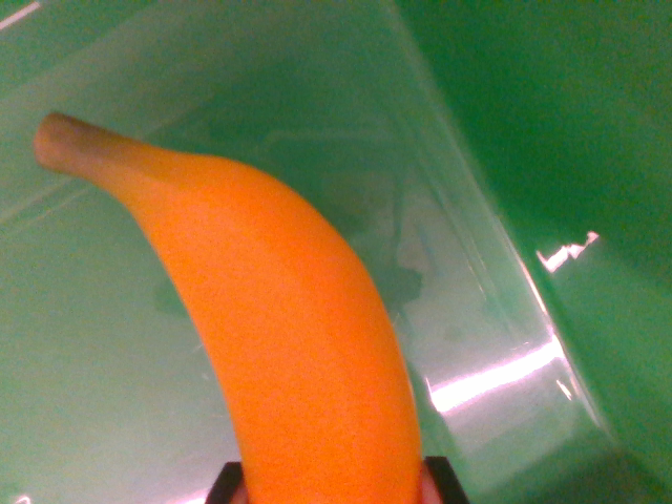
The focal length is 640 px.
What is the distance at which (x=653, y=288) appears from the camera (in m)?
0.151

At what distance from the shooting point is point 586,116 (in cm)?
13.8

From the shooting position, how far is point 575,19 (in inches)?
4.92

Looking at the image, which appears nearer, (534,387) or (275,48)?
(275,48)

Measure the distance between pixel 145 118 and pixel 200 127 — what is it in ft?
0.048

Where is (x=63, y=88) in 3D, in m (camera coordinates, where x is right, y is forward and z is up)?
(-0.074, 0.173, 0.045)

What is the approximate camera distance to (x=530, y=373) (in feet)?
0.673

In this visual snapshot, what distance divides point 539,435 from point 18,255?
167 millimetres

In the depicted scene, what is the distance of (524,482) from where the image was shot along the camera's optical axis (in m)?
0.211

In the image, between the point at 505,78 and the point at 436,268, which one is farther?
the point at 436,268

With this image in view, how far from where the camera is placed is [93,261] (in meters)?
0.181

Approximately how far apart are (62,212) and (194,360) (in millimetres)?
55

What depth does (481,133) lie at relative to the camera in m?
0.183

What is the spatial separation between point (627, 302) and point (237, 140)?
112mm

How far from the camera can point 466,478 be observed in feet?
0.684

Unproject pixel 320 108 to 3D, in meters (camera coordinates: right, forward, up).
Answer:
(-0.006, 0.181, 0.043)

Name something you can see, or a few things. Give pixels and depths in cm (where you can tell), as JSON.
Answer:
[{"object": "translucent green bin", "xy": [96, 357], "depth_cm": 18.6}, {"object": "orange-yellow banana", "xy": [282, 315]}]
